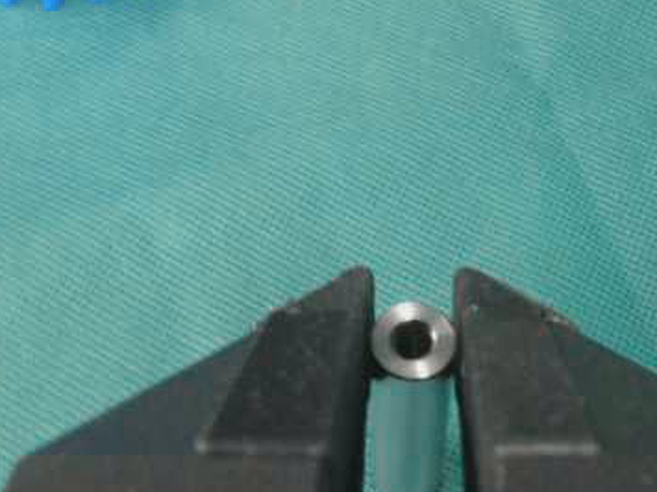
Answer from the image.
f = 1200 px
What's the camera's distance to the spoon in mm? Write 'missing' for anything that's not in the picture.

missing

If I'm looking through this camera, how far away is pixel column 646, row 400 in mm?

105

is pixel column 491, row 448 closer than 40 millimeters to the camera
(yes/no)

No

Estimate the distance from the camera to the silvery shaft. Use mm. Write 'missing' for anything that's not in the picture.

144

